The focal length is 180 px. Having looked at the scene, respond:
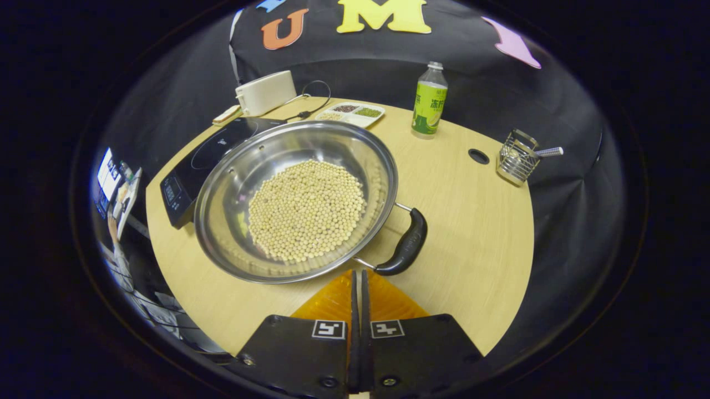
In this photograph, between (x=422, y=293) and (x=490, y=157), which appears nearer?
(x=422, y=293)

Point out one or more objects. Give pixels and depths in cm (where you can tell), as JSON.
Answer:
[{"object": "divided dish", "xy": [351, 112], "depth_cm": 44.0}, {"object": "steel pot", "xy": [310, 138], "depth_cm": 26.6}, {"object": "wire holder", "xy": [518, 156]}, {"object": "wooden table", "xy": [471, 233], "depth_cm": 22.0}, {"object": "green bottle", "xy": [429, 100], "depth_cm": 28.5}, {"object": "black induction cooktop", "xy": [194, 165]}]

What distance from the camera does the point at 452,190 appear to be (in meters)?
0.272

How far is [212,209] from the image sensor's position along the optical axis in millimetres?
194

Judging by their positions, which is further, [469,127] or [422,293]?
[469,127]

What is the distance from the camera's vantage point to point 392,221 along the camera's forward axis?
0.805 feet

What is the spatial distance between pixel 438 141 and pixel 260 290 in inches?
18.77

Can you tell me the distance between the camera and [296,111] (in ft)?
1.651

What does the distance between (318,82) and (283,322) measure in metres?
0.884

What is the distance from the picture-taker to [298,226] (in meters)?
0.224

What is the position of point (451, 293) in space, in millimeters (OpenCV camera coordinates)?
(117, 126, 170)

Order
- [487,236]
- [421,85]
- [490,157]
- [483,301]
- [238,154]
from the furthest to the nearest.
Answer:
1. [490,157]
2. [421,85]
3. [238,154]
4. [487,236]
5. [483,301]

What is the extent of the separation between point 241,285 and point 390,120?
1.752 feet

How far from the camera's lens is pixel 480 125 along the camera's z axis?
459 millimetres

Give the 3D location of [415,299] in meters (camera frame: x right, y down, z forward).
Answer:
(0.070, 0.128, 0.173)

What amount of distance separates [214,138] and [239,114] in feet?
1.025

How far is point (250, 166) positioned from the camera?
254mm

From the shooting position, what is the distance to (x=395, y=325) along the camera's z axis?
0.211 ft
